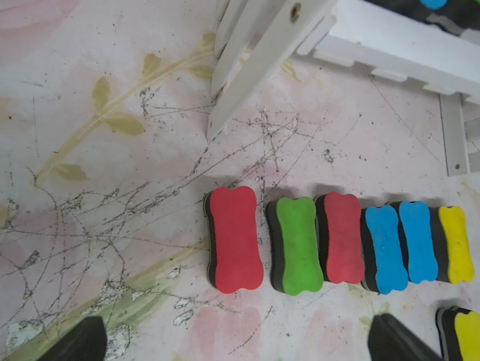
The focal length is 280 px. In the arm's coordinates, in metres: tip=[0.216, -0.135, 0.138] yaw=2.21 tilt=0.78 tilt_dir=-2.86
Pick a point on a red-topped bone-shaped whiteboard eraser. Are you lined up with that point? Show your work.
Red-topped bone-shaped whiteboard eraser: at (236, 272)
Where the gripper would land if lowered straight down: (183, 287)
Error right in the image ~ 0.034 m
Error up in the image ~ 0.011 m
Image right, in the arm's axes = (cos(yaw), sin(yaw)) = (cos(2.21), sin(2.21)) = (-0.597, 0.803)
Image up, in the arm's axes = (-sin(yaw), cos(yaw)) = (-0.803, -0.597)
Move = error right * image right + error up * image up = 0.034 * (-0.597, 0.803) + 0.011 * (-0.803, -0.597) = (-0.029, 0.021) m
Target = tip + move = (0.216, -0.135) + (-0.029, 0.021) = (0.187, -0.114) m
Length of the move = sqrt((-0.029)**2 + 0.021**2) = 0.036 m
Lined up (within 0.02 m)? 0.036 >= 0.02, so no
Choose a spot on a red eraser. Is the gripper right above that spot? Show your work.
Red eraser: at (338, 207)
Where the gripper would land if lowered straight down: (183, 287)
Error right in the image ~ 0.129 m
Error up in the image ~ 0.058 m
Image right, in the arm's axes = (cos(yaw), sin(yaw)) = (cos(2.21), sin(2.21)) = (-0.597, 0.803)
Image up, in the arm's axes = (-sin(yaw), cos(yaw)) = (-0.803, -0.597)
Move = error right * image right + error up * image up = 0.129 * (-0.597, 0.803) + 0.058 * (-0.803, -0.597) = (-0.124, 0.069) m
Target = tip + move = (0.216, -0.135) + (-0.124, 0.069) = (0.092, -0.066) m
Length of the move = sqrt((-0.124)**2 + 0.069**2) = 0.142 m
Lined up (within 0.02 m)? 0.142 >= 0.02, so no
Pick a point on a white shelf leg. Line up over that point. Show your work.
White shelf leg: at (455, 141)
Where the gripper would land if lowered straight down: (183, 287)
Error right in the image ~ 0.300 m
Error up in the image ~ 0.137 m
Image right, in the arm's axes = (cos(yaw), sin(yaw)) = (cos(2.21), sin(2.21)) = (-0.597, 0.803)
Image up, in the arm's axes = (-sin(yaw), cos(yaw)) = (-0.803, -0.597)
Move = error right * image right + error up * image up = 0.300 * (-0.597, 0.803) + 0.137 * (-0.803, -0.597) = (-0.289, 0.159) m
Target = tip + move = (0.216, -0.135) + (-0.289, 0.159) = (-0.073, 0.024) m
Length of the move = sqrt((-0.289)**2 + 0.159**2) = 0.330 m
Lined up before the move (within 0.02 m)? 0.330 >= 0.02, so no
